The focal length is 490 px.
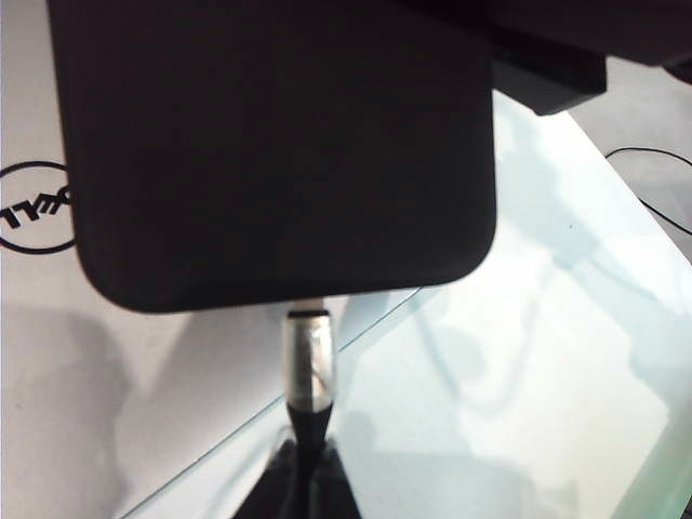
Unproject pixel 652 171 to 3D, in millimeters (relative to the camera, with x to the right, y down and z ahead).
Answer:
(973, -293, 1616)

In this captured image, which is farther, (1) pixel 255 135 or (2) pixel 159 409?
(2) pixel 159 409

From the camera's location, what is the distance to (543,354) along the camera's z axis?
0.930 feet

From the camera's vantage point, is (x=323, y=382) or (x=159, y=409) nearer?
(x=323, y=382)

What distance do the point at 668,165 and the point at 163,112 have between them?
194.8 cm

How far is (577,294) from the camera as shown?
0.314m

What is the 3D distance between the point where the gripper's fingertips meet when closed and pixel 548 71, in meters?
0.101

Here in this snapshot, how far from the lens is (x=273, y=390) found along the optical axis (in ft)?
0.646

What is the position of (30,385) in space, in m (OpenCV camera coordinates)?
(-0.109, 0.042, 0.166)

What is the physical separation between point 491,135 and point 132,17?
0.065 meters

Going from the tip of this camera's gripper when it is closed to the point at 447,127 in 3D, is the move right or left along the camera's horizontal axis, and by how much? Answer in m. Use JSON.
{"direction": "right", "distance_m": 0.026}

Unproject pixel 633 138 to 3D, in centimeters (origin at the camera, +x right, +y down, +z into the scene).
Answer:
(93.2, -40.9, 165.6)

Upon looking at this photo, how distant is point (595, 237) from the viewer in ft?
1.127

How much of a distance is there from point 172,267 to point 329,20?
49 mm

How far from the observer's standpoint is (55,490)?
15.7 centimetres

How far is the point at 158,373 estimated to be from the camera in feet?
0.599

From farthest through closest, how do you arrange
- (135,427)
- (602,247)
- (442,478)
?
(602,247) → (442,478) → (135,427)

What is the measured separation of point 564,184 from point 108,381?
31.3cm

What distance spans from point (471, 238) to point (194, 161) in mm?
52

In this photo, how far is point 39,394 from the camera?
0.543 ft

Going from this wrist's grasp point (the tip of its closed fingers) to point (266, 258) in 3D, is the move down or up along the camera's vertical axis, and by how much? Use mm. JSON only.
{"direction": "up", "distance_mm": 38}

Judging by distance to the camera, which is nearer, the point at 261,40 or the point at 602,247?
the point at 261,40

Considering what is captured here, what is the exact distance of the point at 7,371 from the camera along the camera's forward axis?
164 mm

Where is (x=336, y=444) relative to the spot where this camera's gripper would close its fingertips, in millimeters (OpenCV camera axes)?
(1, 42, 118)

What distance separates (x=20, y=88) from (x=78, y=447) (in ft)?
0.482

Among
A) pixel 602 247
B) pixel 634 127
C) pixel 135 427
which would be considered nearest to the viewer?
pixel 135 427

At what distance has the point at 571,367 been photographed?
0.288m
